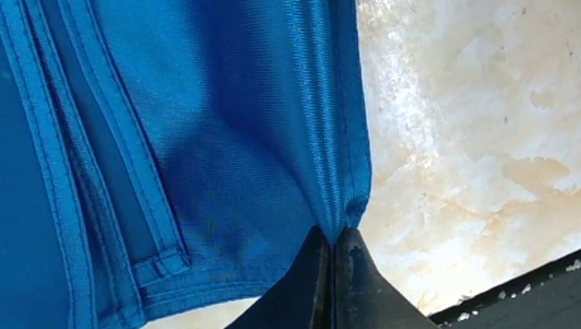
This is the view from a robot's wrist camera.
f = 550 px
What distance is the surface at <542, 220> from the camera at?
The depth is 21.8 centimeters.
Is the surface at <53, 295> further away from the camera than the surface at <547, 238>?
No
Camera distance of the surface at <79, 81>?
Close to 17.3 centimeters.
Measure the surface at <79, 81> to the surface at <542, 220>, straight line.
I'd say 18.1 centimeters.
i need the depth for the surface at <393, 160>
Estimated at 20.0 centimeters.
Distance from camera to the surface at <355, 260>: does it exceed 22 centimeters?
No
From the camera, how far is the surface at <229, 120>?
Estimated at 17.9 centimeters.
